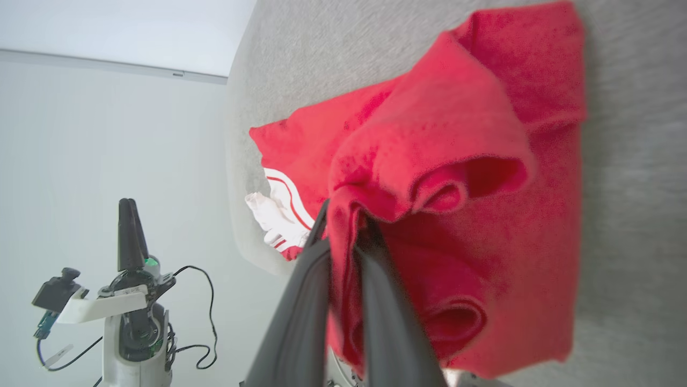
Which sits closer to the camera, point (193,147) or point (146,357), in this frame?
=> point (146,357)
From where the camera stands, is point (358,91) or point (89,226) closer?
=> point (358,91)
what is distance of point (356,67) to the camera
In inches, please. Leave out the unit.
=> 8.0
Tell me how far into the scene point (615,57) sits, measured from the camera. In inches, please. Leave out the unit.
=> 3.6
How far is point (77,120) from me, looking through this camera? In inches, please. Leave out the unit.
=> 29.3
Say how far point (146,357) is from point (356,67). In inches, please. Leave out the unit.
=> 16.1
